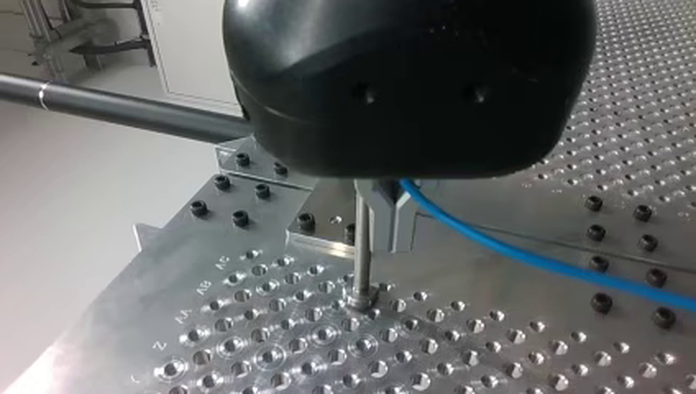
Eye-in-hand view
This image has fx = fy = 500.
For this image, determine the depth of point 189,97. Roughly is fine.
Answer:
approximately 193 cm
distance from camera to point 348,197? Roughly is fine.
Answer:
approximately 33 cm
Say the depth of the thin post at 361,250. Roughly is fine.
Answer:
approximately 24 cm
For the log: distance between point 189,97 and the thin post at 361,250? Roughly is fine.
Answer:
approximately 185 cm
